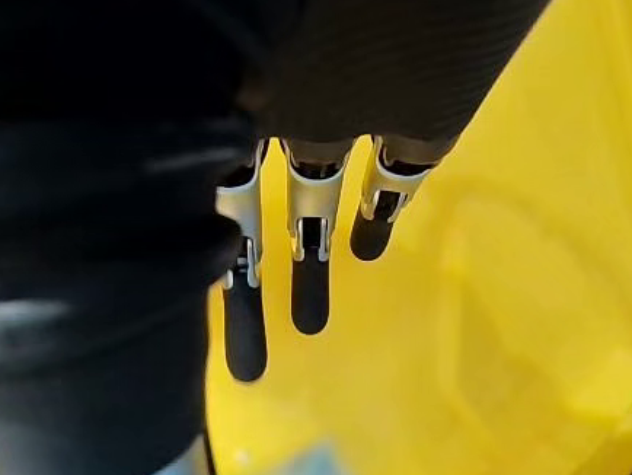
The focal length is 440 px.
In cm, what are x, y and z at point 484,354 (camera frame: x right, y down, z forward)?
(8.4, 5.9, 22.1)

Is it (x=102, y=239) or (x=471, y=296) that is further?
(x=471, y=296)

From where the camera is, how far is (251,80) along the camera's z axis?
0.195 feet

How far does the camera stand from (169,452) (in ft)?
0.206

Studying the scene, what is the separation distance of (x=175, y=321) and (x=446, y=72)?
0.168 ft

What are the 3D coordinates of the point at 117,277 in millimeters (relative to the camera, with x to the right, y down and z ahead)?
(-24, 5, 51)

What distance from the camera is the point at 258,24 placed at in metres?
0.052

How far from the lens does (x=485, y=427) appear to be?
0.741 feet

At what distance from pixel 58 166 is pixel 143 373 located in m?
0.029

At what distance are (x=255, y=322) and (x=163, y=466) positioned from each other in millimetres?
78

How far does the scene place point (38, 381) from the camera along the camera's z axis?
0.049 m

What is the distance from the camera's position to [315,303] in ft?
0.484

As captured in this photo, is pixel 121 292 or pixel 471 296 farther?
pixel 471 296

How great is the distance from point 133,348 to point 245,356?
88 millimetres

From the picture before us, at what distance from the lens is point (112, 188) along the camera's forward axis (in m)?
0.048

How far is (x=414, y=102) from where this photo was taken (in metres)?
0.071

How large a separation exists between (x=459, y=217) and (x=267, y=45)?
0.546 feet

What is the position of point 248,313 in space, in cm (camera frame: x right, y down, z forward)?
(-2.2, 2.5, 13.7)

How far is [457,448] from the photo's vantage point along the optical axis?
0.216m
